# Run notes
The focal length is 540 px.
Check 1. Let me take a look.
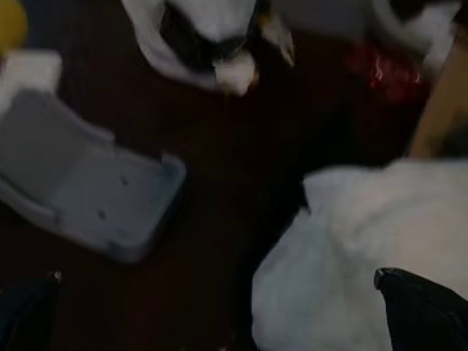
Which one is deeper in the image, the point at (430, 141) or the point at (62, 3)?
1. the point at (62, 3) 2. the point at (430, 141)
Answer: 1.
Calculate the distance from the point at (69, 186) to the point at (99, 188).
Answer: 1.3 centimetres
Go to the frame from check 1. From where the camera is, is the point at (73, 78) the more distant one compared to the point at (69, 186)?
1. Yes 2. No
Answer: 1.
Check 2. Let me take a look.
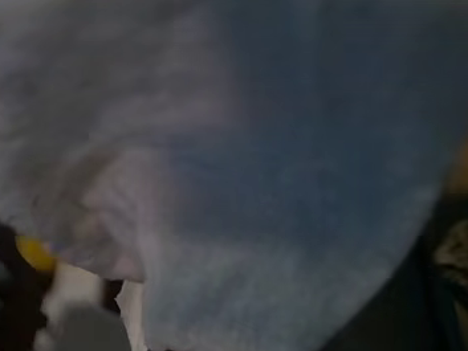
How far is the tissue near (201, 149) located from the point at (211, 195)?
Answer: 0.6 centimetres
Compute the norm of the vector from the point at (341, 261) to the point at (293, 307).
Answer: 0.8 centimetres
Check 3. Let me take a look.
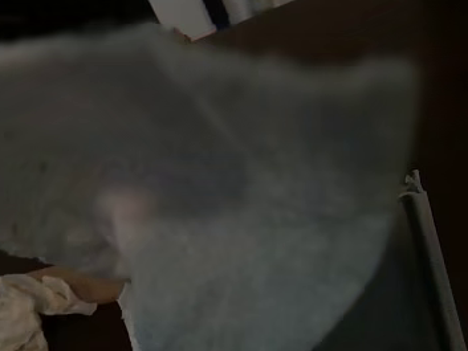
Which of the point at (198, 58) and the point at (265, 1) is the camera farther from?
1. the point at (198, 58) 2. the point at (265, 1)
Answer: 2.
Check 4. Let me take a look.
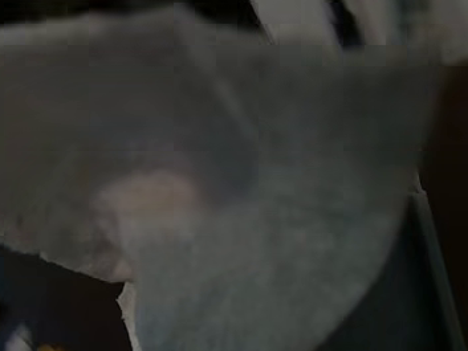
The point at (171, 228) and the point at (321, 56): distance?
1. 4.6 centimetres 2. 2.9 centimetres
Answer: 2.
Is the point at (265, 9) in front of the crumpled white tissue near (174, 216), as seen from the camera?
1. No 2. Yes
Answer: 1.
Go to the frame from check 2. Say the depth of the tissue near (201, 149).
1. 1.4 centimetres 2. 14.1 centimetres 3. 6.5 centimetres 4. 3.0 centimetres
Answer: 3.
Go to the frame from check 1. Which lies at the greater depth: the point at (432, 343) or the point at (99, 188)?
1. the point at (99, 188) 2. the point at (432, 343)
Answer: 1.
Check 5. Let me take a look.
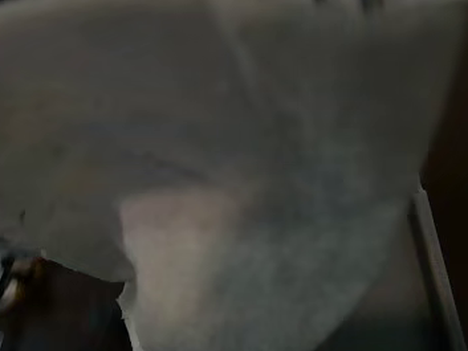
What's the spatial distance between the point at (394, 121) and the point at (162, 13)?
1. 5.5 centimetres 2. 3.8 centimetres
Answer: 2.
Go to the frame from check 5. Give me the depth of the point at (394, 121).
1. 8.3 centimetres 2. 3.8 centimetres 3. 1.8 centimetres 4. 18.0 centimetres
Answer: 1.
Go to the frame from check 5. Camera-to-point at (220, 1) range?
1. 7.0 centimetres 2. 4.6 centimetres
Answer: 1.
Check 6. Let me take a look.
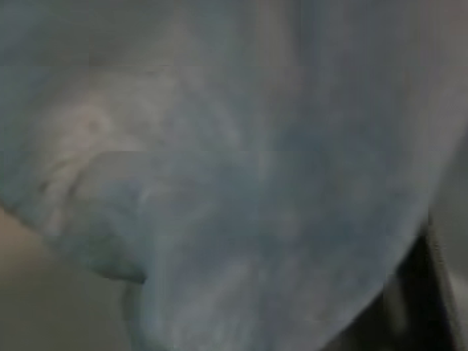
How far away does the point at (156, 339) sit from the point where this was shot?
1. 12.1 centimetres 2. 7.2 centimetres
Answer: 2.
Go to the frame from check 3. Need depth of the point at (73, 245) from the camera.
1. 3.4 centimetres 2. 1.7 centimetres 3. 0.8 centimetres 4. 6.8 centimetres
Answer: 4.
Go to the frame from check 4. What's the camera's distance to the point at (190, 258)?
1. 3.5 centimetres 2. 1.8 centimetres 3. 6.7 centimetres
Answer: 3.
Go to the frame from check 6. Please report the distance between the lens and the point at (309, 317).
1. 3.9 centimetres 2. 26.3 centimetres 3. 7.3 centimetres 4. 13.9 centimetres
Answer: 3.
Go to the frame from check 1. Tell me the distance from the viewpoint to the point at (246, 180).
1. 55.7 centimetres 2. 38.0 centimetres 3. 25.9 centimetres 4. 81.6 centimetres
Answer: 3.
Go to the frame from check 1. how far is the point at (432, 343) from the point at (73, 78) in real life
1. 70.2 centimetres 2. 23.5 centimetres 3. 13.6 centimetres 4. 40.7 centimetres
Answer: 2.
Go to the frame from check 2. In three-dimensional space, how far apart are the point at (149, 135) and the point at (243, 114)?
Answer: 1.2 centimetres
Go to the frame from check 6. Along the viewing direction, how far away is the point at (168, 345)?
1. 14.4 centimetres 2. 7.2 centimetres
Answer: 2.
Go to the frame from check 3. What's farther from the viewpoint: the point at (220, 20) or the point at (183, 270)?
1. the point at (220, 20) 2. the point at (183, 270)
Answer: 1.
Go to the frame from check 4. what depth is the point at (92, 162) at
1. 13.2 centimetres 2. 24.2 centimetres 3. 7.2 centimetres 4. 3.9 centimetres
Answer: 3.
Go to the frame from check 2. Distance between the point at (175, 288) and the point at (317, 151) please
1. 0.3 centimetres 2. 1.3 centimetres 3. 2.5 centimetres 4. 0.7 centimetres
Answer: 3.
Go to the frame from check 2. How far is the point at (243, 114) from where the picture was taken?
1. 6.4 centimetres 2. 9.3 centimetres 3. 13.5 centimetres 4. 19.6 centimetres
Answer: 1.
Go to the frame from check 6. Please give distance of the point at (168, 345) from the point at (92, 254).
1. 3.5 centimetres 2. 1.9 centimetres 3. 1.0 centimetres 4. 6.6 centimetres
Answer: 1.
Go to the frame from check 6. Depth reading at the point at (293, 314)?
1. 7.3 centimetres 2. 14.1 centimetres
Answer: 1.
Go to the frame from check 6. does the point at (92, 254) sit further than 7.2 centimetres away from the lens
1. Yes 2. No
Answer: 1.
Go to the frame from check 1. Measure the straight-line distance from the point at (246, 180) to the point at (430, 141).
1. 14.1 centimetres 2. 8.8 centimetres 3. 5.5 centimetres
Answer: 2.
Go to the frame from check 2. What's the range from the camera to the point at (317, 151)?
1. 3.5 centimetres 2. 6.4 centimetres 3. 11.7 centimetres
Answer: 2.
